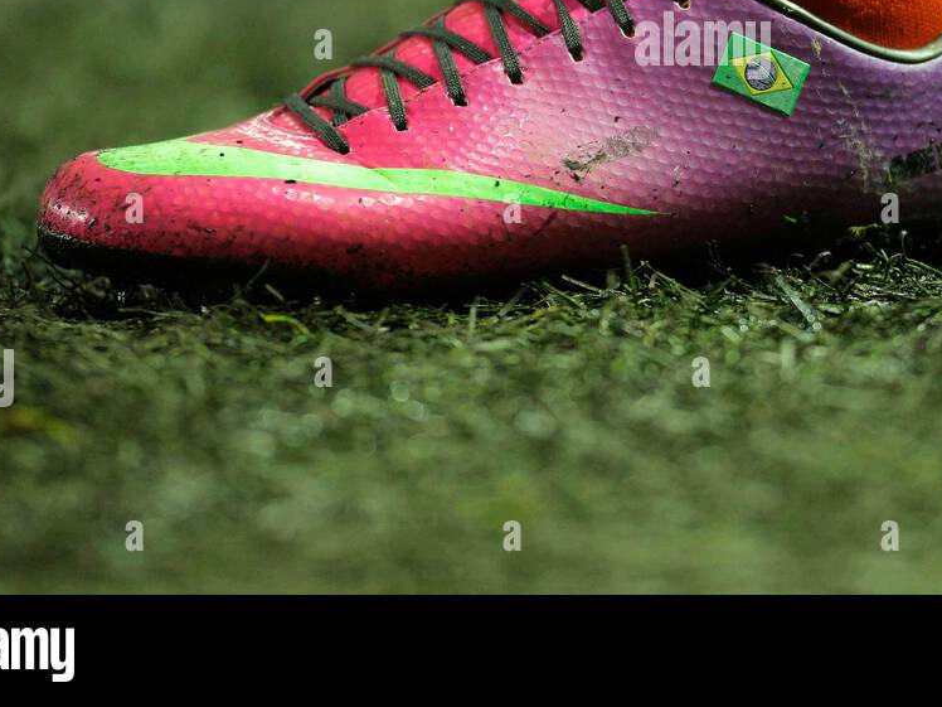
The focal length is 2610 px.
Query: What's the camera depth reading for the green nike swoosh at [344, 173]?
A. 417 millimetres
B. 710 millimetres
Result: B. 710 millimetres
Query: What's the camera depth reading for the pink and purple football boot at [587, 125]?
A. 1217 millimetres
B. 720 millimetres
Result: B. 720 millimetres
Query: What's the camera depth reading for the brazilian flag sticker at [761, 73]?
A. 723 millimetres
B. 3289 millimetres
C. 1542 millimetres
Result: A. 723 millimetres
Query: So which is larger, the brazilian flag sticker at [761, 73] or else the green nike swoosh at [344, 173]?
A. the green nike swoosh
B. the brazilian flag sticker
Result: A. the green nike swoosh
